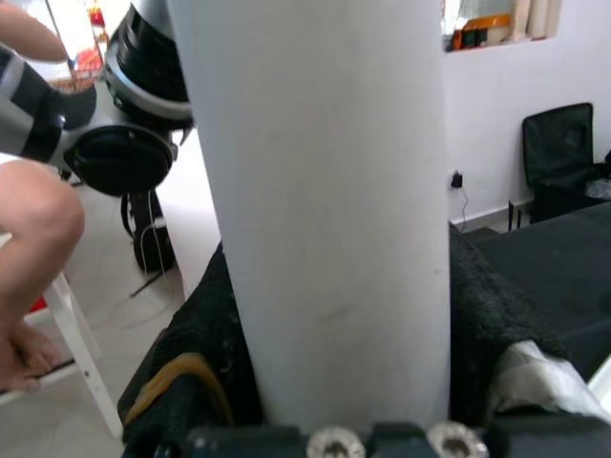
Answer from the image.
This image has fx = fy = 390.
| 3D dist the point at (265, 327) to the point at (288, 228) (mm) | 16 |
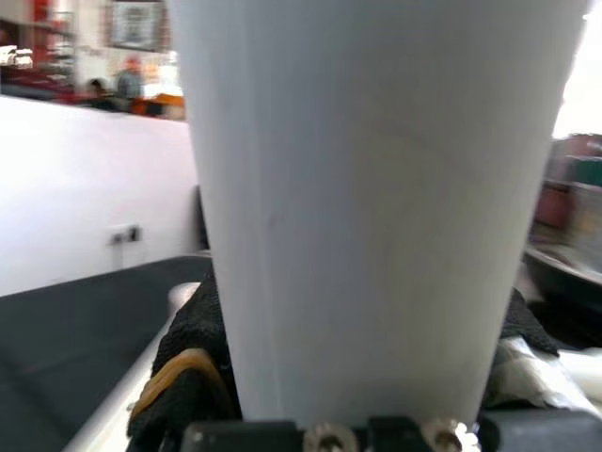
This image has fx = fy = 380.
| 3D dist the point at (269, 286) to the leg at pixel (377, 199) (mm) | 23 |
